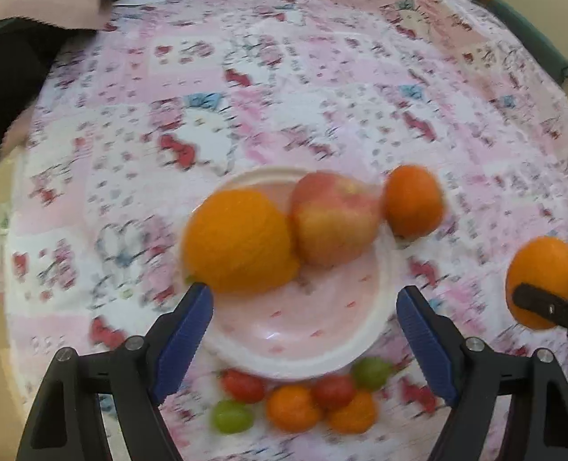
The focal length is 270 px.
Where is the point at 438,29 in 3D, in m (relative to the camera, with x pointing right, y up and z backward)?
(0.363, 0.480, -0.445)

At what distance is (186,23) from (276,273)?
1.548 ft

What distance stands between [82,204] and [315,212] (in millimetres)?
240

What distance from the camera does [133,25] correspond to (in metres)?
0.339

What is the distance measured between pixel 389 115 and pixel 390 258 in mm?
221

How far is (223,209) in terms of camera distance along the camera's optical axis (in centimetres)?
18.8

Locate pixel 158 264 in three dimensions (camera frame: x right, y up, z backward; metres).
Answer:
(-0.115, -0.031, -0.231)

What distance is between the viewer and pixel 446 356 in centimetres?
6.5

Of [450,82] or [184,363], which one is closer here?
[184,363]

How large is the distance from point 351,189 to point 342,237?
0.163ft

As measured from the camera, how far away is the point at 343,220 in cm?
20.2

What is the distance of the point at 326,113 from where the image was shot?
340mm

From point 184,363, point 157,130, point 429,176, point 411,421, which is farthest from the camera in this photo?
point 157,130

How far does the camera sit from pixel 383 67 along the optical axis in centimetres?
39.4

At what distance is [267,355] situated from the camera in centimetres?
20.5

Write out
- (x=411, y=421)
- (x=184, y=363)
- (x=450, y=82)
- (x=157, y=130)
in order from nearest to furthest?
(x=184, y=363), (x=411, y=421), (x=157, y=130), (x=450, y=82)

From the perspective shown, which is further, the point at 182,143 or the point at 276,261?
the point at 182,143

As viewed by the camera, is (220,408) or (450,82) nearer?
(220,408)

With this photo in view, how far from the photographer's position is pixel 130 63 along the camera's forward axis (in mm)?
313

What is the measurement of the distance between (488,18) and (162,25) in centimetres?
82.8

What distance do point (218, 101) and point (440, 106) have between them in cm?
36.3

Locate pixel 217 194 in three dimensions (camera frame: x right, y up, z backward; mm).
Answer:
(-50, 26, -200)

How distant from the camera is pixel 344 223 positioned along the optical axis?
7.94 inches
